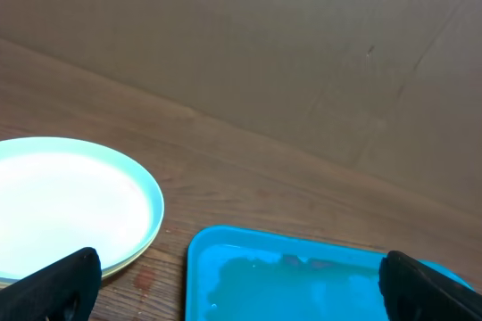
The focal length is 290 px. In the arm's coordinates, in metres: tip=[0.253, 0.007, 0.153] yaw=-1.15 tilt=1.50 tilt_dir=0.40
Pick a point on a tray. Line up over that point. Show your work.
Tray: pixel (311, 285)
Going straight down, the gripper lands: below the picture
Error right in the picture ≈ 0.150 m
Error up in the picture ≈ 0.145 m
Picture right, in the arm's axes = (cos(yaw), sin(yaw)) = (cos(-1.15), sin(-1.15)) = (0.408, -0.913)
Picture up, in the arm's axes = (-sin(yaw), cos(yaw)) = (0.913, 0.408)
Move = error right × picture right + error up × picture up = 0.150 × (0.408, -0.913) + 0.145 × (0.913, 0.408) = (0.194, -0.078) m
New position = tip + move = (0.253, 0.007) + (0.194, -0.078) = (0.447, -0.071) m
Distance to move = √(0.194² + (-0.078)²) = 0.209 m
Lined up before the move (within 0.02 m)? 0.209 ≥ 0.02, so no
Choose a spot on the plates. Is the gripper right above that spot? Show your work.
Plates: pixel (45, 209)
Going straight down, the gripper lands: below the picture
Error right in the picture ≈ -0.135 m
Error up in the picture ≈ 0.144 m
Picture right, in the arm's axes = (cos(yaw), sin(yaw)) = (cos(-1.15), sin(-1.15)) = (0.408, -0.913)
Picture up, in the arm's axes = (-sin(yaw), cos(yaw)) = (0.913, 0.408)
Move = error right × picture right + error up × picture up = -0.135 × (0.408, -0.913) + 0.144 × (0.913, 0.408) = (0.076, 0.182) m
New position = tip + move = (0.253, 0.007) + (0.076, 0.182) = (0.329, 0.189) m
Distance to move = √(0.076² + 0.182²) = 0.197 m
Lined up (within 0.02 m)? 0.197 ≥ 0.02, so no
